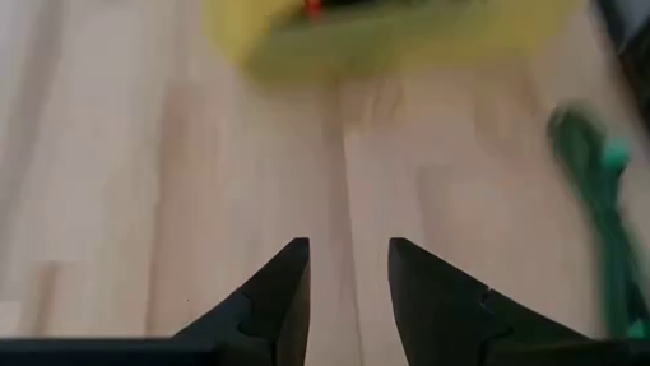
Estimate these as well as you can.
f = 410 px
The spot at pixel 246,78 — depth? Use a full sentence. The spot at pixel 246,78 appears at a camera distance of 330 mm.
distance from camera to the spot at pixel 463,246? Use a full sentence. The spot at pixel 463,246 lies at roughly 262 mm from the camera.
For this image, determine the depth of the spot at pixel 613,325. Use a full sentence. The picture puts the spot at pixel 613,325 at a depth of 232 mm.
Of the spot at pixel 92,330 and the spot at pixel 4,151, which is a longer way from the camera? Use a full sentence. Between the spot at pixel 92,330 and the spot at pixel 4,151, the object deeper in the scene is the spot at pixel 4,151.
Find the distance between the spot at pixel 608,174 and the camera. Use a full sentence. The picture puts the spot at pixel 608,174 at a depth of 259 mm.
